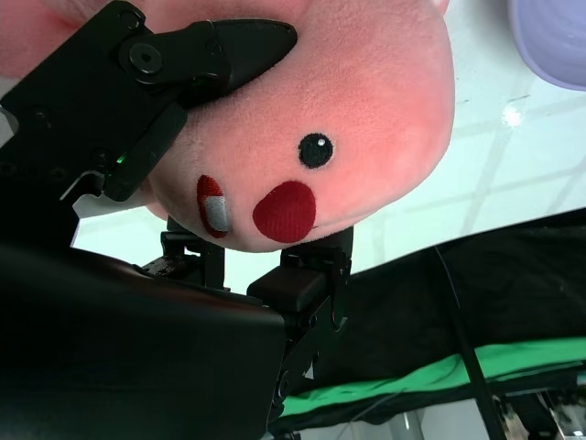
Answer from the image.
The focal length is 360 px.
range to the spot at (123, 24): 6.8 cm
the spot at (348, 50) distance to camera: 9.7 cm
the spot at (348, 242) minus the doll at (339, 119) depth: 4.4 cm
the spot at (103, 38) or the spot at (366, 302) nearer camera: the spot at (103, 38)
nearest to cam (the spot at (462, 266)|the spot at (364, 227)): the spot at (364, 227)
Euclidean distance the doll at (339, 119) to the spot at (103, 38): 5.5 cm
